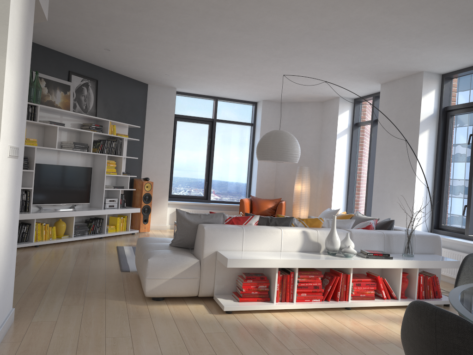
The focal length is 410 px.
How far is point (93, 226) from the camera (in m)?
6.936
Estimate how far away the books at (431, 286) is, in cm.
445.0
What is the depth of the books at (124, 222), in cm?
768.2
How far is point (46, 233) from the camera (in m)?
6.085
